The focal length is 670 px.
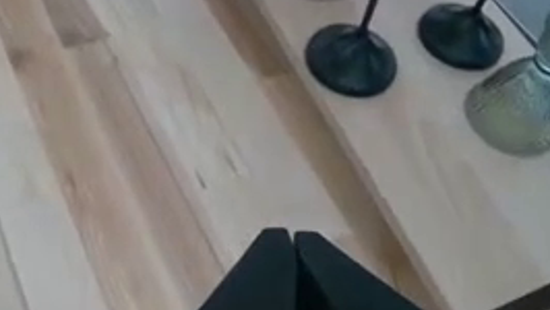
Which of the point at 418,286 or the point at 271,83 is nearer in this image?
the point at 418,286

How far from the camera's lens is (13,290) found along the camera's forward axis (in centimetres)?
40.9

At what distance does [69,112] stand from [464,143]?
0.29 metres

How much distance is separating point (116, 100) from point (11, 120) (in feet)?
0.26

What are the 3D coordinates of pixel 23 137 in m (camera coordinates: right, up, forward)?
(-0.183, 0.013, 0.475)

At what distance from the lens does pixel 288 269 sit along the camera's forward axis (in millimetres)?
88

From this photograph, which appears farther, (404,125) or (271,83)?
(271,83)

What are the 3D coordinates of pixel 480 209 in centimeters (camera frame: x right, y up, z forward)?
(13.5, -3.6, 45.4)

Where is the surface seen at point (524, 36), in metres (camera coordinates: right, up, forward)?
(0.209, 0.101, 0.578)

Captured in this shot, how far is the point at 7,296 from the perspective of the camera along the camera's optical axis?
1.332ft

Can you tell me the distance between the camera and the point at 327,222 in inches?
18.96

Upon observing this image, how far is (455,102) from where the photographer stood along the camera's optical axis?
51.0cm

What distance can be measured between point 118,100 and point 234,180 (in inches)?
4.43

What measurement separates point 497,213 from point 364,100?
0.12m

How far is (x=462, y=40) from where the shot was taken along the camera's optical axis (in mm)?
536

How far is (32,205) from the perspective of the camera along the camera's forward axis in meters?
0.45

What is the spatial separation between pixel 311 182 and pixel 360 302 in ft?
1.38

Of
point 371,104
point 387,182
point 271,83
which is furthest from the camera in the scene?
point 271,83

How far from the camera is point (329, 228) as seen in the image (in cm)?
47.8

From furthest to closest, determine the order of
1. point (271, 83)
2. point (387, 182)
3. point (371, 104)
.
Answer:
point (271, 83) → point (371, 104) → point (387, 182)

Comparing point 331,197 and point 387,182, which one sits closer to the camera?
point 387,182

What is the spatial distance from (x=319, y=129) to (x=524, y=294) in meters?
0.19

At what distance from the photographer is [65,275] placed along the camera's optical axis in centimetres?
42.1
